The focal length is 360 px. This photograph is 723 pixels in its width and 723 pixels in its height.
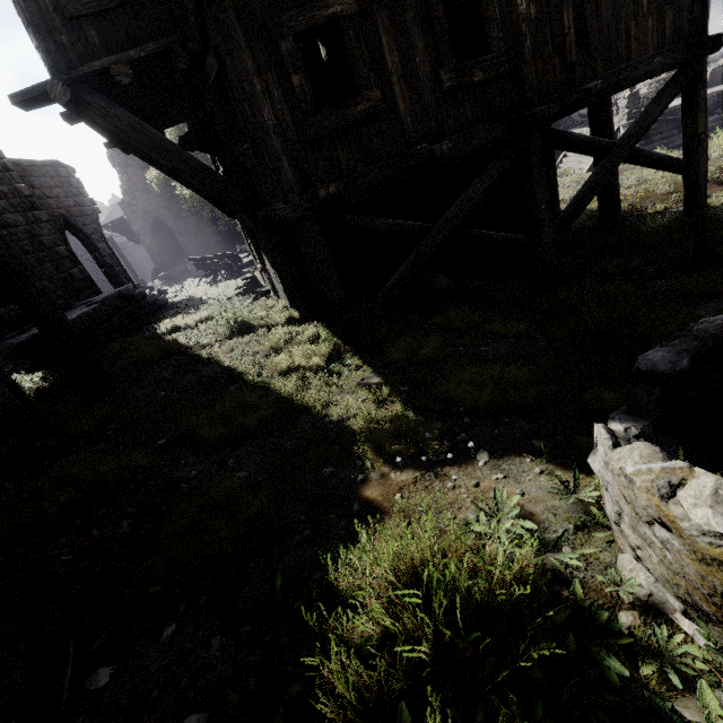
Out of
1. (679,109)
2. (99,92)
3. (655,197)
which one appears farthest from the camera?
(679,109)

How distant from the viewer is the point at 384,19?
5262 millimetres

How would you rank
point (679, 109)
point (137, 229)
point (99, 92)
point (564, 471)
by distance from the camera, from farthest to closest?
1. point (137, 229)
2. point (679, 109)
3. point (99, 92)
4. point (564, 471)

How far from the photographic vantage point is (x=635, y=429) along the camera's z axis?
2102 millimetres

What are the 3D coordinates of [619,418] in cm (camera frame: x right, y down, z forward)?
(159, 35, 223)

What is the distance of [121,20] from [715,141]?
65.1 ft

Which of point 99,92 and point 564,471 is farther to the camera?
point 99,92

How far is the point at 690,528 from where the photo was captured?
133 centimetres

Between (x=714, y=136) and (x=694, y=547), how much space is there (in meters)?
20.8

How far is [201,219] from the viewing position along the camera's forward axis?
3011 cm

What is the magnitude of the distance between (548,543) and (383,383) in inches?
109

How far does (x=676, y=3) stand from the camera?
274 inches

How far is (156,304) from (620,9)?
1468 cm

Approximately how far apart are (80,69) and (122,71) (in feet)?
2.19

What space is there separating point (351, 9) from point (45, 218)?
13387 mm

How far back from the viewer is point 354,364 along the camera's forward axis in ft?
17.6

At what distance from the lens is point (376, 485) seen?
9.23 feet

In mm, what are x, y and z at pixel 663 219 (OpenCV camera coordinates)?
(8973, -4210, 10734)

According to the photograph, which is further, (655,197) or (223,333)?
(655,197)

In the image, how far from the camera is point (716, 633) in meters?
1.44

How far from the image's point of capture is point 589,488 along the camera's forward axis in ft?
7.59

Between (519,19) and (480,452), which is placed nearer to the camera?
(480,452)

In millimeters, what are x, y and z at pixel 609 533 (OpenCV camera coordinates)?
(1400, 973, 2041)
